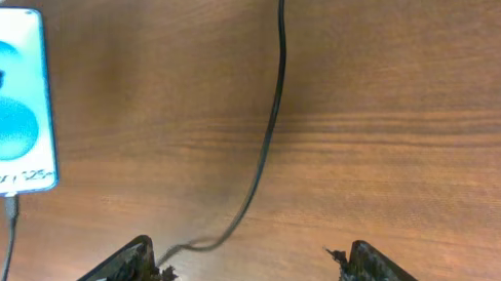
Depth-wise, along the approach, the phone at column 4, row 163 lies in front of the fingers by 170 mm.
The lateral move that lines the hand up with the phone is 212 mm to the left.
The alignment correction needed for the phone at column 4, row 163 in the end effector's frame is 212 mm to the left and 69 mm down.
